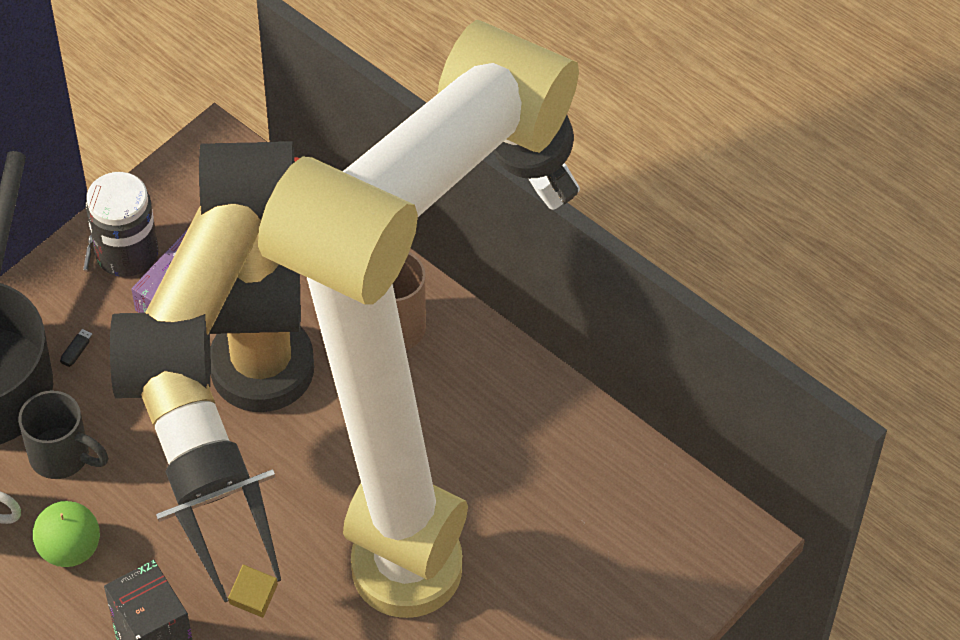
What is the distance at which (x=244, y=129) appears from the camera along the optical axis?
122.93 inches

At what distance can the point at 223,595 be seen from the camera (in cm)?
262.4

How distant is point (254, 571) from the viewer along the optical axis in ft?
8.59

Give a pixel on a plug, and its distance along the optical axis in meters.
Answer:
[75,348], 2.926 meters

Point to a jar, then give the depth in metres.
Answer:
[122, 224], 2.909 metres

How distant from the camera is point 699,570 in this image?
2785 millimetres

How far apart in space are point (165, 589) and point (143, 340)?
0.26 m

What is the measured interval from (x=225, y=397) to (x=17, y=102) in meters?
0.72

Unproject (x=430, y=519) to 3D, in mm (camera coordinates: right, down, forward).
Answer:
(-52, 208, 2637)

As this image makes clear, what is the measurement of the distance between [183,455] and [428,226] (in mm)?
649

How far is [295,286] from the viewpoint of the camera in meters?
2.75

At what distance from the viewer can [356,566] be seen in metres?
2.74

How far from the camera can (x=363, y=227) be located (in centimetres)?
205.7

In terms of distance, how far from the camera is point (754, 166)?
425.7cm

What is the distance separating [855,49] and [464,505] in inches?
77.44

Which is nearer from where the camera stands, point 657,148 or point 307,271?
point 307,271

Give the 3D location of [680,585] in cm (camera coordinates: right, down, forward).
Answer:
(22.0, 29.2, 277.4)

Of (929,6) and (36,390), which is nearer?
(36,390)
